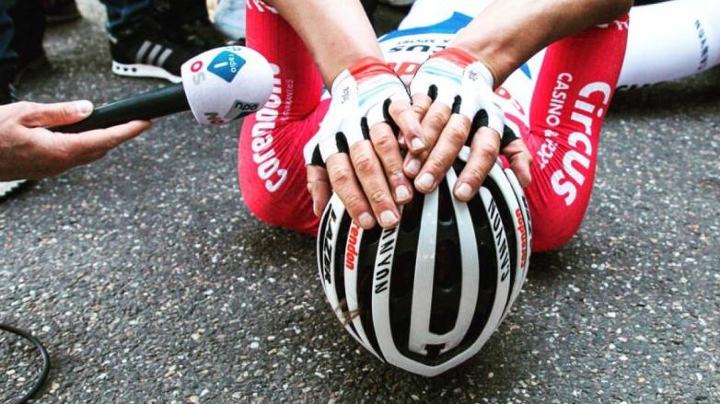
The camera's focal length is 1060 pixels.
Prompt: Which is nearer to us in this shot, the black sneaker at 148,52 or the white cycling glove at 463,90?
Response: That's the white cycling glove.

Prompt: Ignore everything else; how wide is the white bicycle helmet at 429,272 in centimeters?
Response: It measures about 22.8 centimeters.

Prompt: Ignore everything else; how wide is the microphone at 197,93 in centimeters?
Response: My estimate is 6.9 centimeters.

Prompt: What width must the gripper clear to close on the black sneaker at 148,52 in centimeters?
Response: That'd be about 11.5 centimeters.

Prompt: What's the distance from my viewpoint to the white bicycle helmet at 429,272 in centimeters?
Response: About 111.8 centimeters.

